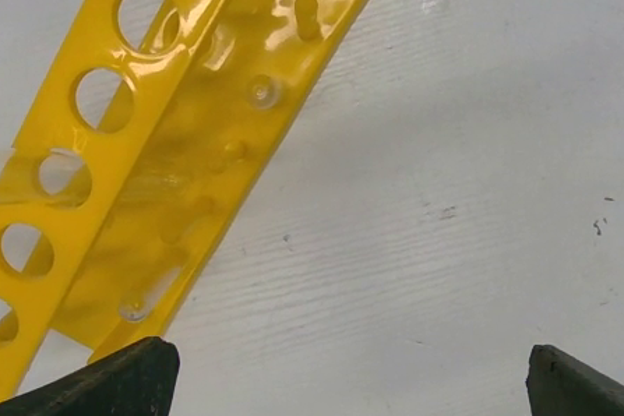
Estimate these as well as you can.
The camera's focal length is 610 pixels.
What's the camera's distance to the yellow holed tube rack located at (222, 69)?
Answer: approximately 0.278 m
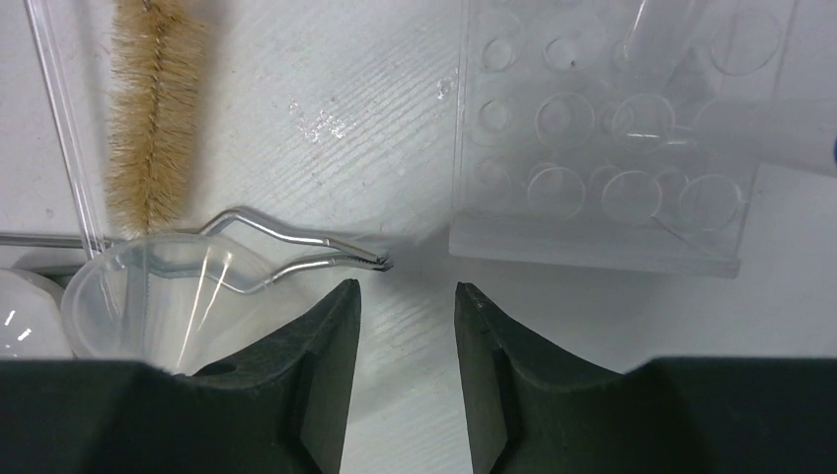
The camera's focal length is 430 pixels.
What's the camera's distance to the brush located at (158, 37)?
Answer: approximately 0.152 m
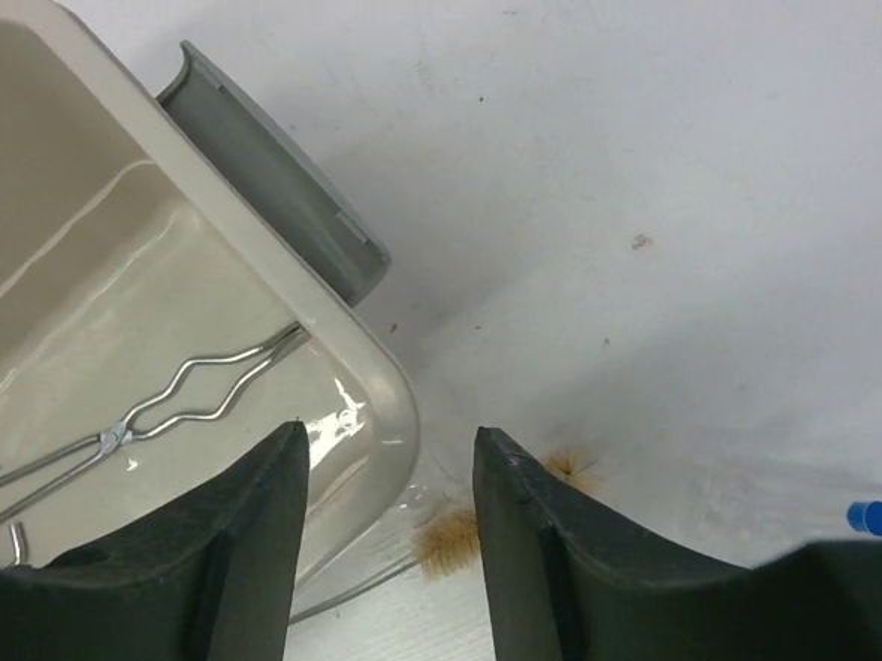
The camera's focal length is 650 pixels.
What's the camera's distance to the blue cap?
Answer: approximately 0.227 m
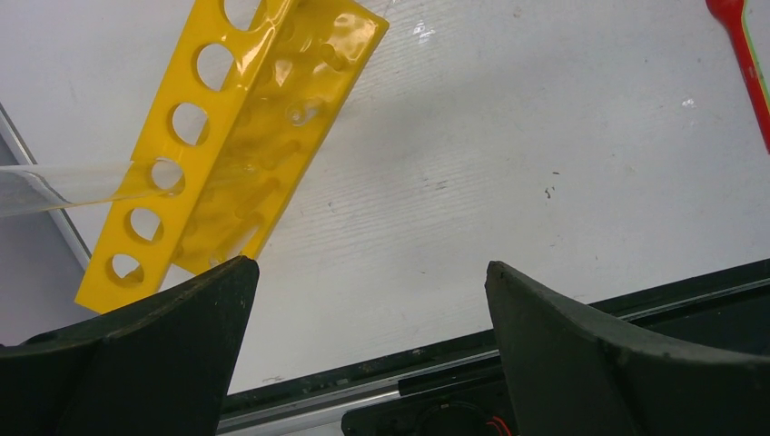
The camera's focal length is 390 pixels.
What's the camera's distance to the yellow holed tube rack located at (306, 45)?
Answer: approximately 0.255 m
